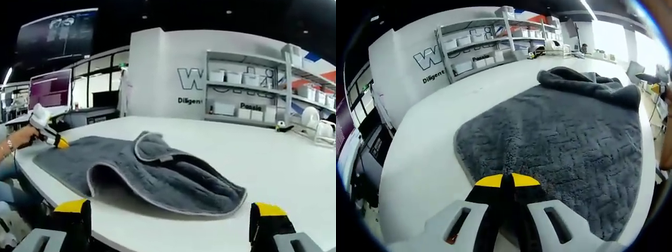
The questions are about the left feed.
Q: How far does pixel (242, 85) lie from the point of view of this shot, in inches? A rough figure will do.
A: ~82 inches
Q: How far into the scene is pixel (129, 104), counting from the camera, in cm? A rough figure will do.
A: ~305 centimeters
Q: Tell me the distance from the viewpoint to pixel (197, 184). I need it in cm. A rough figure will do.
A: ~23 centimeters
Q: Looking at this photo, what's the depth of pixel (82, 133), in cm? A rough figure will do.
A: ~68 centimeters
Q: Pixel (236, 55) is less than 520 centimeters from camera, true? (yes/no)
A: yes
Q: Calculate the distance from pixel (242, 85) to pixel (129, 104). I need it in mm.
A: ~2307 millimeters
